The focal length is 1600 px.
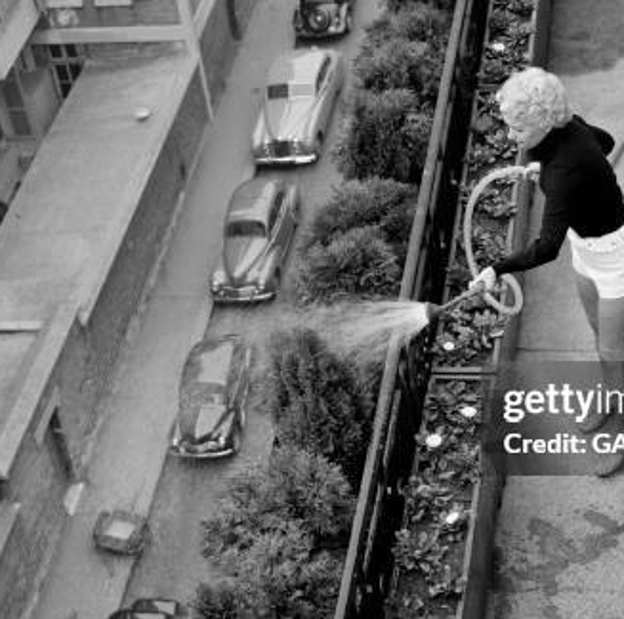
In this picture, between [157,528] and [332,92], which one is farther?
[332,92]

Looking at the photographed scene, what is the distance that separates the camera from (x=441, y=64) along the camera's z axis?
1547cm

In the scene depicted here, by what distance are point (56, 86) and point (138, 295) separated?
20.4ft

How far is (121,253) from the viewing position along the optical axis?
91.3 ft

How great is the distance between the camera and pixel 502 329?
11.4 metres

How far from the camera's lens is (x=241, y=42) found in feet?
120

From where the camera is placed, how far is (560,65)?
15.2m

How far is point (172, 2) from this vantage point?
103 ft

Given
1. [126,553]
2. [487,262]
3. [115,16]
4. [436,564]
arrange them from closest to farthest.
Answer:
[436,564]
[487,262]
[126,553]
[115,16]

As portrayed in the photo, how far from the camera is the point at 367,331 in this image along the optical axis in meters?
11.9

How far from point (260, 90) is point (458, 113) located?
21.4 meters

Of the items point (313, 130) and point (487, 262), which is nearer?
point (487, 262)

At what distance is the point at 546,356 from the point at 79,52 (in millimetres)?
22213

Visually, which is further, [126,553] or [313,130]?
[313,130]

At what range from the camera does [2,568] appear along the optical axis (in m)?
22.5

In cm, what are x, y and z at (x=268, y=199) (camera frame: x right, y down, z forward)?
(-82, -206, 2994)

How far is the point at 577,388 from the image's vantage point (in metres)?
11.2

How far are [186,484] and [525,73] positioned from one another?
1757cm

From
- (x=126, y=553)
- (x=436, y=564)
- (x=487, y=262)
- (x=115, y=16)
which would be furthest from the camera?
(x=115, y=16)

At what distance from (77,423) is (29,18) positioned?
348 inches

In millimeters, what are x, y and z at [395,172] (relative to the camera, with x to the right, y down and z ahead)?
(779, -1266, 14786)

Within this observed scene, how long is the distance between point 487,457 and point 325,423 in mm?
1381

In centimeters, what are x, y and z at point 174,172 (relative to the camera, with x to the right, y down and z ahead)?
(-269, -267, 3130)
